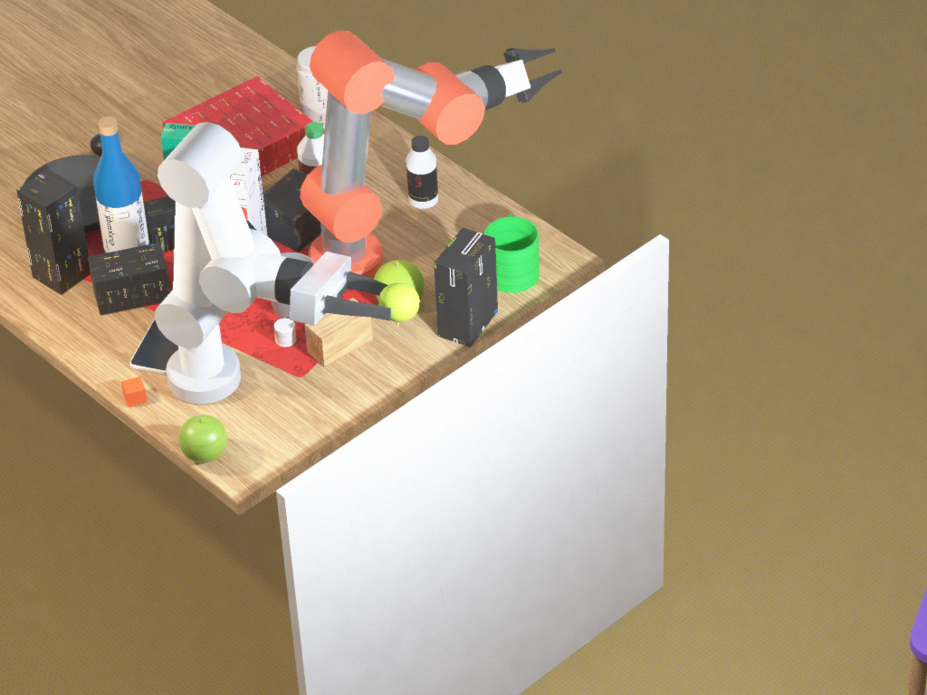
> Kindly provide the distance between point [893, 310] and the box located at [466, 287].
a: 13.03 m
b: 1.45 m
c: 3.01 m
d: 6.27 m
b
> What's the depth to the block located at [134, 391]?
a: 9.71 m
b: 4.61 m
b
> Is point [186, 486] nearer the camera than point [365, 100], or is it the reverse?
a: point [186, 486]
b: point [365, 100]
b
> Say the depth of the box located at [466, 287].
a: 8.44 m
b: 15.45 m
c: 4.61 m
c
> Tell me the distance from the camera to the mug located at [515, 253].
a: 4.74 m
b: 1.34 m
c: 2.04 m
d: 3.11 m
a
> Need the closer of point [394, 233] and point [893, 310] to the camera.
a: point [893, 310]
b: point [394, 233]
b
